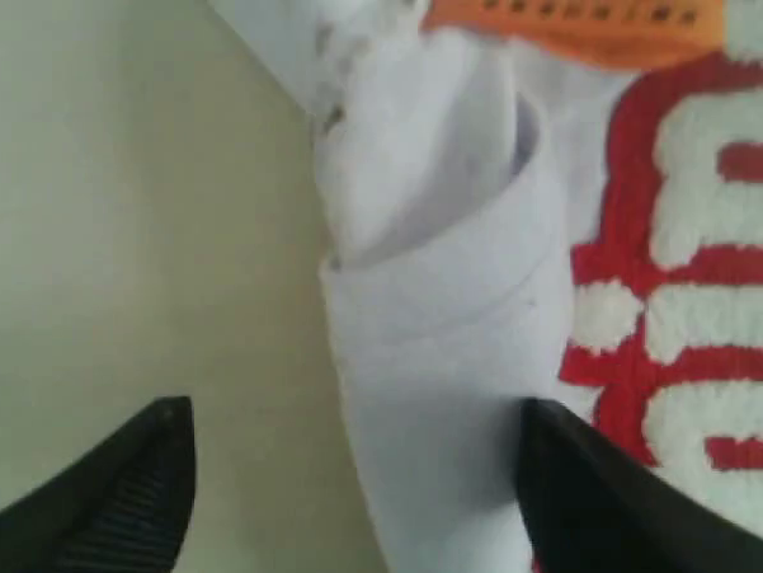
pointing at the T-shirt @ [447, 330]: required horizontal and vertical move
Report lengths in centimetres.
Answer: 1.6 cm to the right, then 2.2 cm up.
